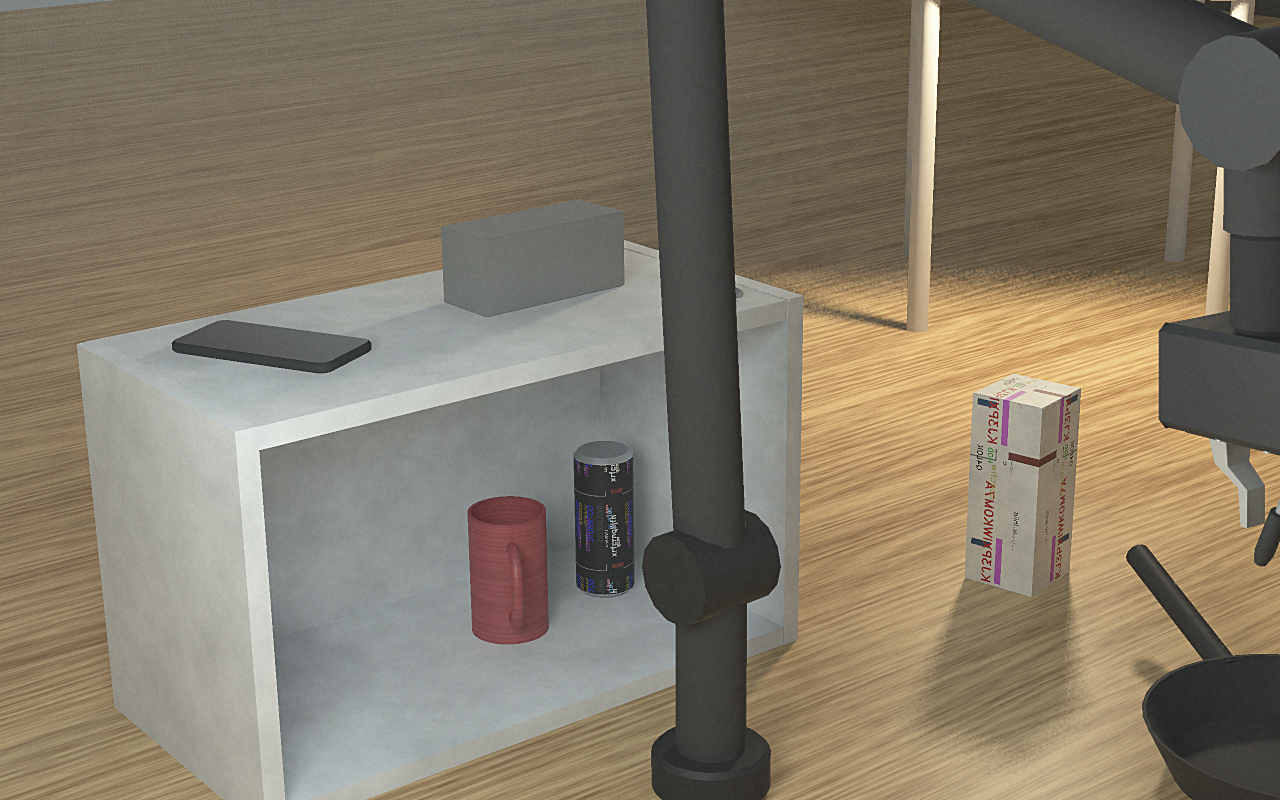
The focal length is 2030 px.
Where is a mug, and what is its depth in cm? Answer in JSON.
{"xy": [508, 569], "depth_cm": 171.9}
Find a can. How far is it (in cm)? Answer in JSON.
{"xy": [604, 518], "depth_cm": 180.1}
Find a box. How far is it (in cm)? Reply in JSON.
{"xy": [532, 257], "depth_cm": 164.8}
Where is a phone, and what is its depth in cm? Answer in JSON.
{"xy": [272, 346], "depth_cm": 153.7}
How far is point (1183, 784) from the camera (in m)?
1.514
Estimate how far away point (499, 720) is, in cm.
161.1
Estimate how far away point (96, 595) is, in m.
1.888
